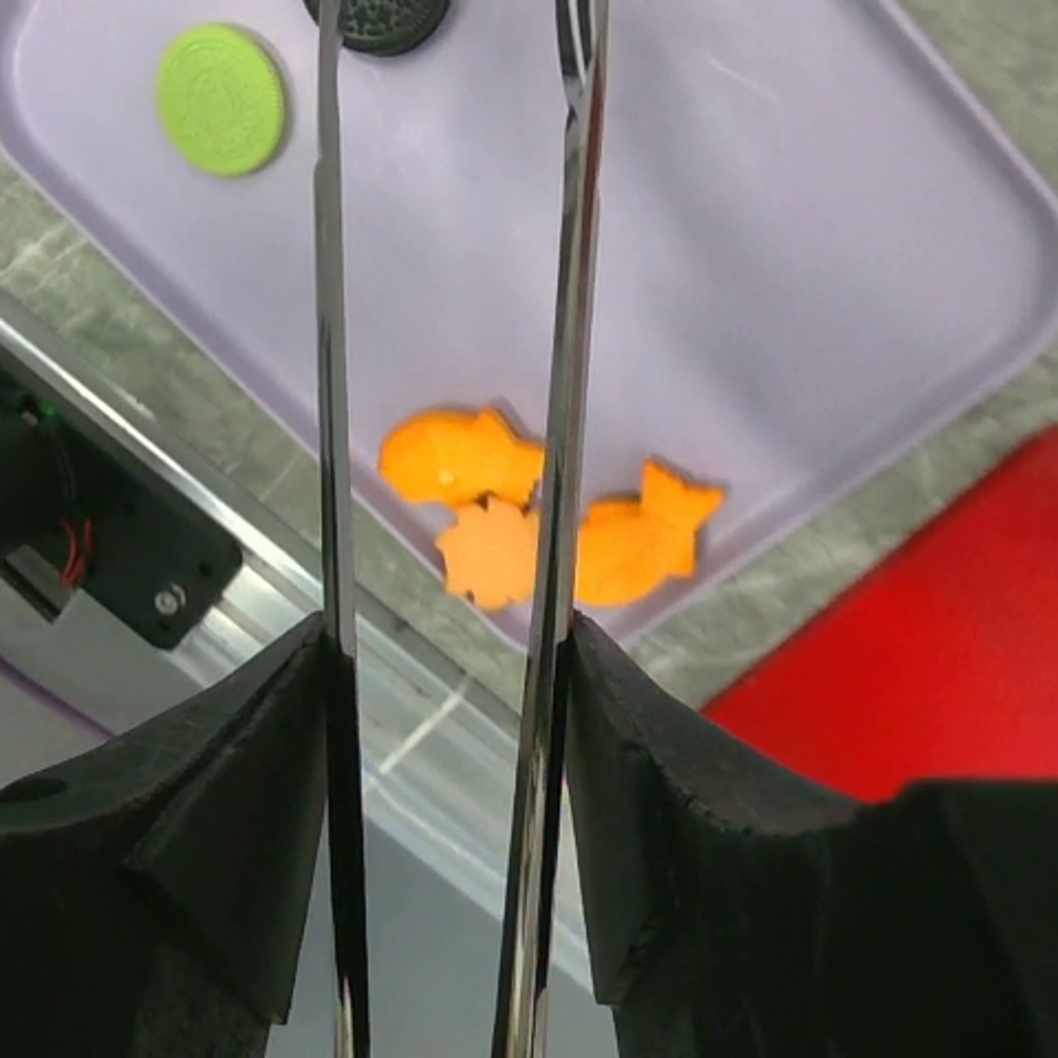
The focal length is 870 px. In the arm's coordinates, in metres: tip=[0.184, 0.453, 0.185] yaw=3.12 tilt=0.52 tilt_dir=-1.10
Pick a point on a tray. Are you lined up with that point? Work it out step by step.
Tray: at (838, 258)
Spot straight below the gripper: (594, 389)
Gap right in the picture ≈ 0.071 m
Gap up in the picture ≈ 0.045 m
Picture right, in the arm's axes = (cos(yaw), sin(yaw)) = (cos(3.12), sin(3.12)) = (-1.000, 0.022)
Picture up, in the arm's axes = (-sin(yaw), cos(yaw)) = (-0.022, -1.000)
Move = gap right × picture right + gap up × picture up = 0.071 × (-1.000, 0.022) + 0.045 × (-0.022, -1.000) = (-0.072, -0.043) m
Target = tip + move = (0.184, 0.453) + (-0.072, -0.043) = (0.112, 0.410) m
Length of the move = √((-0.072)² + (-0.043)²) = 0.084 m
Lined up (within 0.02 m)? 0.084 ≥ 0.02, so no
